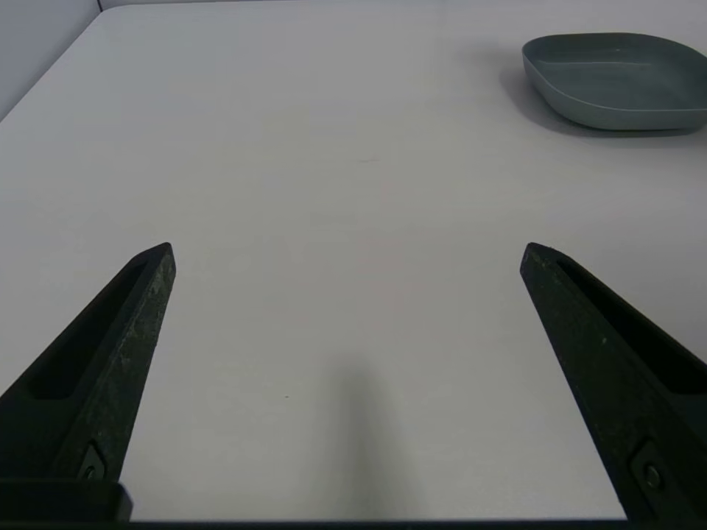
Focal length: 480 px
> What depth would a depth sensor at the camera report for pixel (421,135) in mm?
337 mm
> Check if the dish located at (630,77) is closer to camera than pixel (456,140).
no
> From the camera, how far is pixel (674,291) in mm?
238 mm
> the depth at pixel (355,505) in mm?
161 mm
